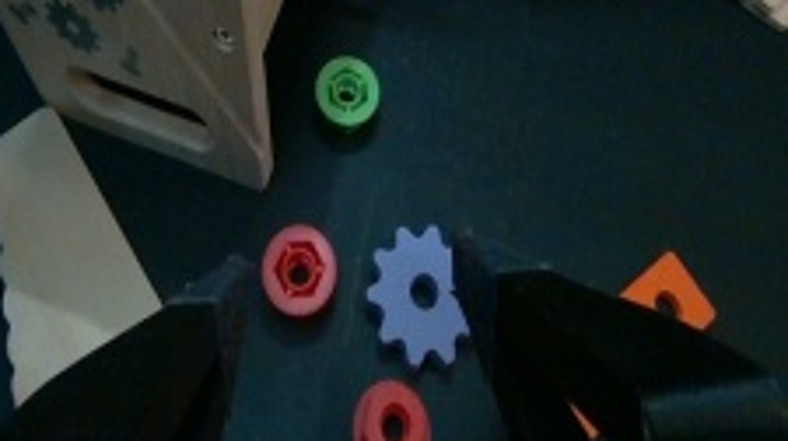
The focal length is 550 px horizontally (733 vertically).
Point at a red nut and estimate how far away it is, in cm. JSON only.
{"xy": [390, 428], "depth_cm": 22.0}
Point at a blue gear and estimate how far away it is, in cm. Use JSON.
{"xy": [415, 302], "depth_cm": 23.9}
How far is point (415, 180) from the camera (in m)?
0.26
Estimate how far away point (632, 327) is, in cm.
8.0
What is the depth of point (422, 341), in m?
0.23
